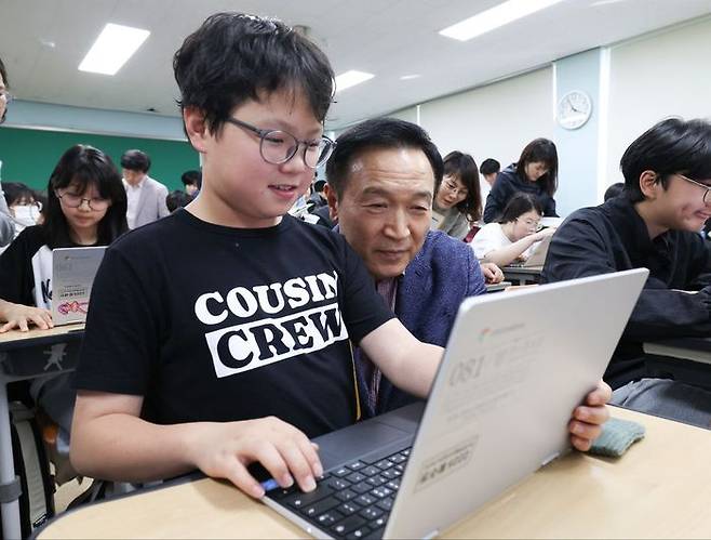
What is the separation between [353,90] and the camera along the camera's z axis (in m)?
7.30

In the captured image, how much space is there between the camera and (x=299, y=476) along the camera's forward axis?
499 mm

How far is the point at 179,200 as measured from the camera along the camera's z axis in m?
5.18

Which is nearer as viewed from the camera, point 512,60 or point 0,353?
point 0,353

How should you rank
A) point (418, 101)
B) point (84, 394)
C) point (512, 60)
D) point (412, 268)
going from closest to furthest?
point (84, 394)
point (412, 268)
point (512, 60)
point (418, 101)

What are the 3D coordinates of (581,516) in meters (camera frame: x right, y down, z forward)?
(0.21, 0.23, 0.48)

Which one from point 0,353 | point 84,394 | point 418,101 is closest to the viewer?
point 84,394

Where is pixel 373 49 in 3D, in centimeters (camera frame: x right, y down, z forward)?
(19, -238, 555)

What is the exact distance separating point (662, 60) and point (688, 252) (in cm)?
446

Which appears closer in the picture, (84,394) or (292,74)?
(84,394)

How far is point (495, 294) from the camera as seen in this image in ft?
1.06

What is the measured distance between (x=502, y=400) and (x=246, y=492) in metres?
0.27

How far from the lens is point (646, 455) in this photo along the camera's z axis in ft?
1.98

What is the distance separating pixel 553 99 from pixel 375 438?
6.36m

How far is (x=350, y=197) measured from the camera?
108 cm

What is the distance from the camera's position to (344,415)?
81 cm

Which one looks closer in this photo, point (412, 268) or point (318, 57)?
point (318, 57)

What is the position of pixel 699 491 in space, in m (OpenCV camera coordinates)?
(0.35, 0.23, 0.52)

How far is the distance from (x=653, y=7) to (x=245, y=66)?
16.6 ft

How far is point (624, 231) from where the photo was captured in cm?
145

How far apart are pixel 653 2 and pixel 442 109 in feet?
11.9

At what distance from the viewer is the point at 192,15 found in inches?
178

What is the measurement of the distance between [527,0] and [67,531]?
4941mm
